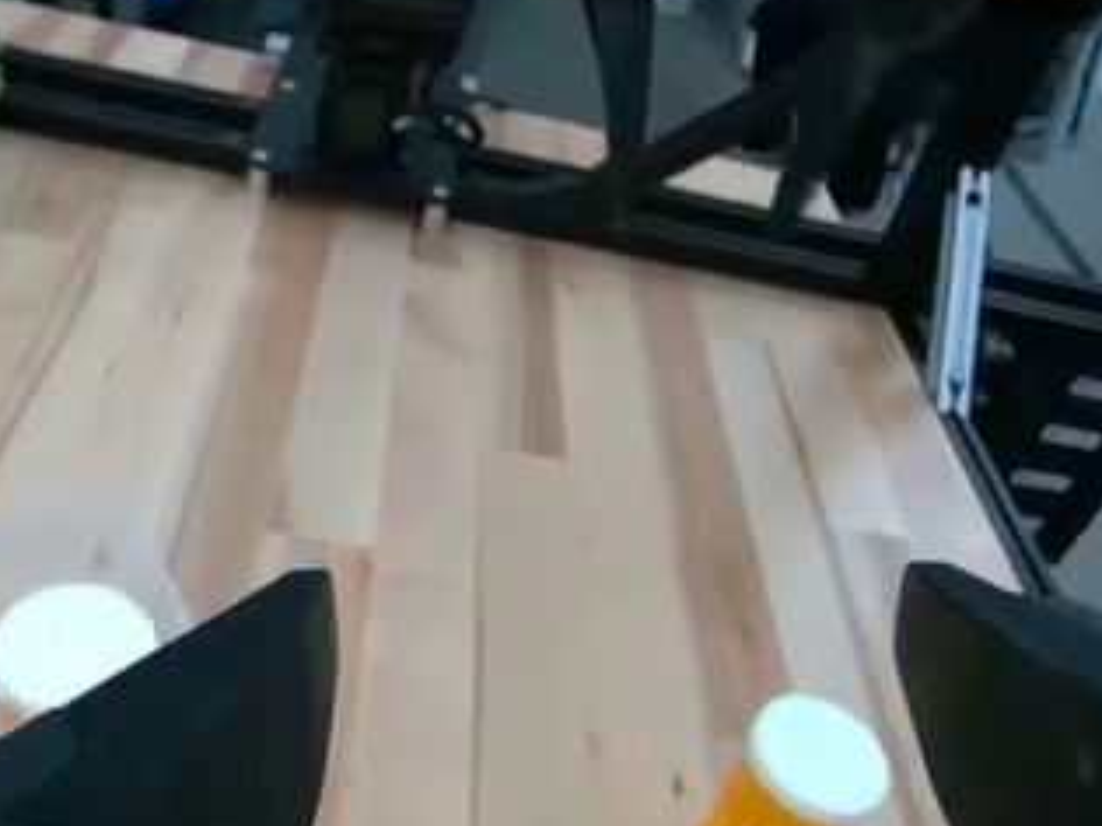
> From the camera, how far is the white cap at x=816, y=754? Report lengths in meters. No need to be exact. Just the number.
0.36
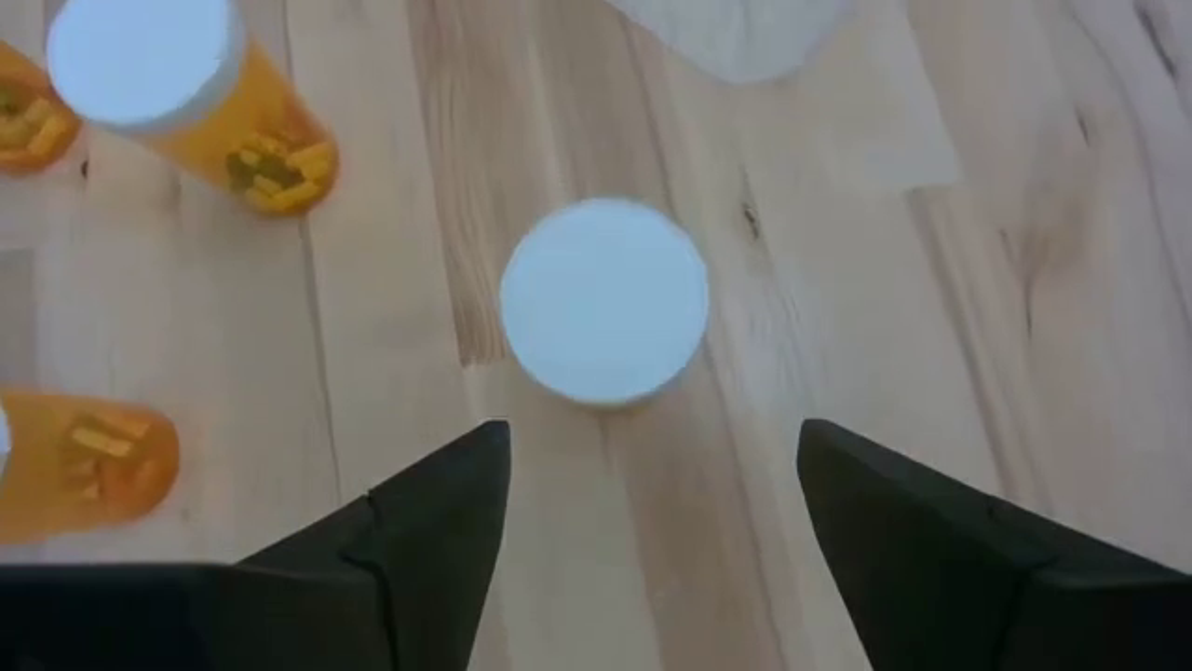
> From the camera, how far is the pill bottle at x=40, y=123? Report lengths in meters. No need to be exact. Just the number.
0.21
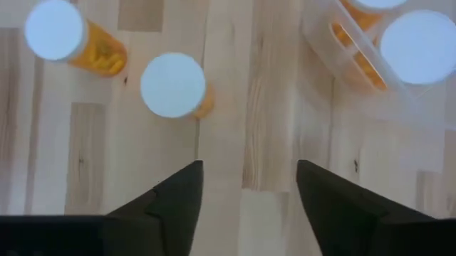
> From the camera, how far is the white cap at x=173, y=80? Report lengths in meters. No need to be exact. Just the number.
0.16
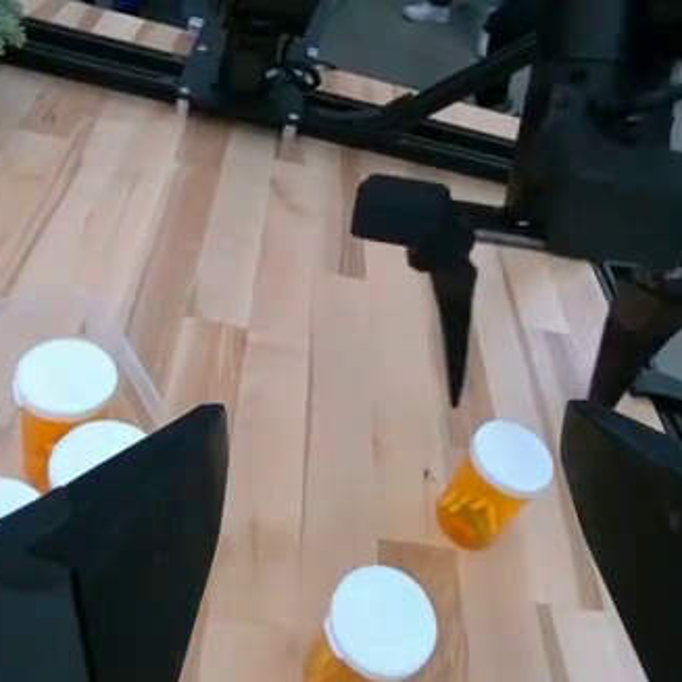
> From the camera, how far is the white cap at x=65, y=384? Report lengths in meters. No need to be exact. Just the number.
0.31
